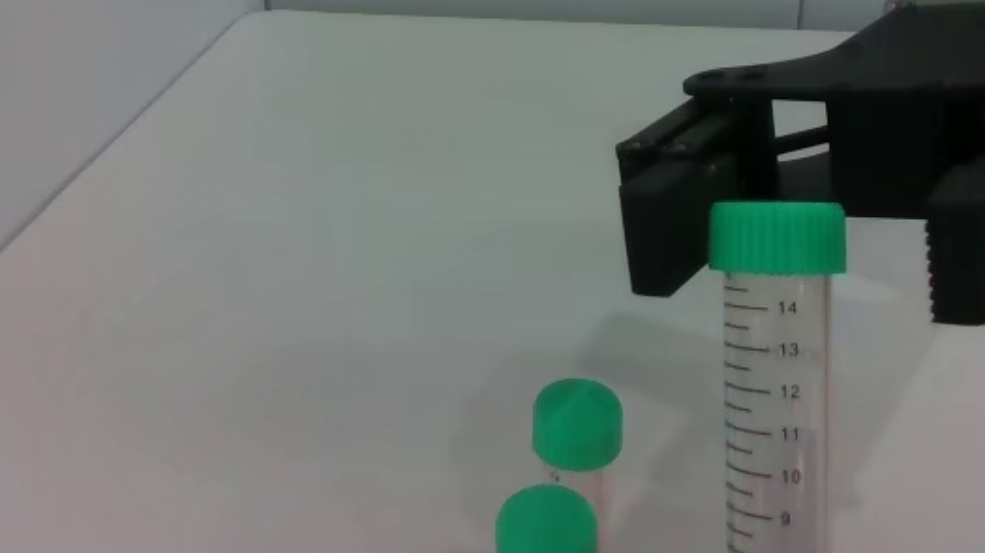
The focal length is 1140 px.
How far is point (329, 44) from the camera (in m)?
0.760
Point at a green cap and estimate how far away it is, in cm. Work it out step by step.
Position in the image: (546, 542)
Edges: (496, 535), (597, 535)
Size in pixels = 597 - 496 = 101 px
Actual size ≈ 2.1 cm
Distance = focal length * actual size / size in pixels = 1140 * 2.1 / 101 = 23.7 cm
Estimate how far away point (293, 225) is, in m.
0.556
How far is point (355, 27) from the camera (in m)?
0.787
